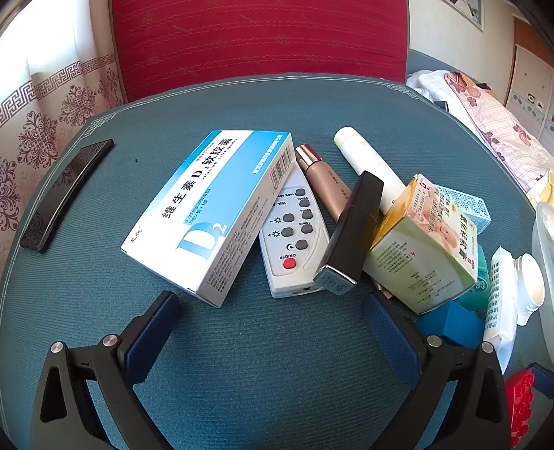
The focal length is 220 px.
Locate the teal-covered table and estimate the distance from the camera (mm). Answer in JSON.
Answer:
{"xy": [237, 350], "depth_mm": 89}

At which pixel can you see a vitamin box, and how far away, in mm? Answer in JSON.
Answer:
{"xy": [209, 213], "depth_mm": 106}

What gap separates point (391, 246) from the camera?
0.090m

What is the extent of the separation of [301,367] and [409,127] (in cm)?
30.4

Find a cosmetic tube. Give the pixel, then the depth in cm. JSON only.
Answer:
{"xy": [324, 184], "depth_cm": 14.6}

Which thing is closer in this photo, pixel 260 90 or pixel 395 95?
pixel 260 90

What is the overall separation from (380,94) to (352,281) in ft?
1.307

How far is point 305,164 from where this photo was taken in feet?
0.526

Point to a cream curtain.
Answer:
(39, 133)

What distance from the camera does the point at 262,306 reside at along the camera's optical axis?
0.103 m

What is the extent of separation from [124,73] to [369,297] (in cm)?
117.4

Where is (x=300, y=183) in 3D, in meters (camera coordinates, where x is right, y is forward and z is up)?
(0.015, 0.145, 0.028)

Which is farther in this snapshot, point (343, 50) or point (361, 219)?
point (343, 50)

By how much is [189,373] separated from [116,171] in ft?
0.651

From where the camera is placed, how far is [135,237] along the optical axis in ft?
0.347

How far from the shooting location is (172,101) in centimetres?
29.6

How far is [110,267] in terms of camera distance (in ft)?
0.365

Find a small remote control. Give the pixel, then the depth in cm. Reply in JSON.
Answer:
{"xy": [292, 241], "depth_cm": 11.8}

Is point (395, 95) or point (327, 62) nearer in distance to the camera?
point (395, 95)

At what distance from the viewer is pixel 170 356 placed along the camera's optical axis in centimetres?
8.4

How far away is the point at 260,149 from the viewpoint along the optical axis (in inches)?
5.12

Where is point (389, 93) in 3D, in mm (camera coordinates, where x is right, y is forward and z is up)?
(225, 343, 262)
